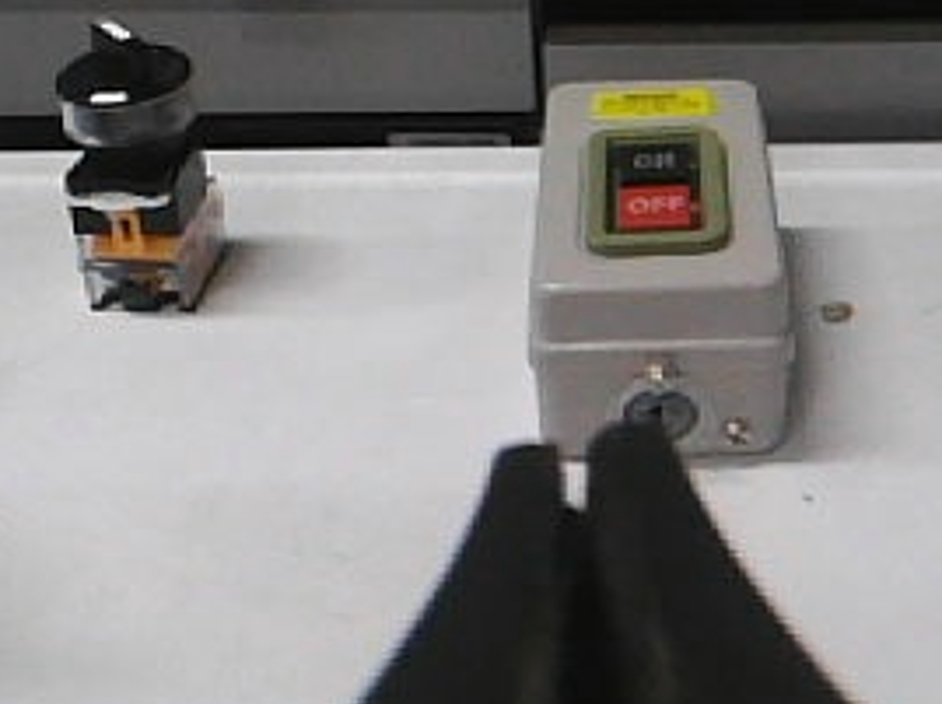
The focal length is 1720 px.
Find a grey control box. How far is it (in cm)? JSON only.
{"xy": [660, 267], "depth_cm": 38.0}
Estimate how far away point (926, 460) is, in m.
0.40
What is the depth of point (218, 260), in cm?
48.1
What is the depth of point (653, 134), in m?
0.43
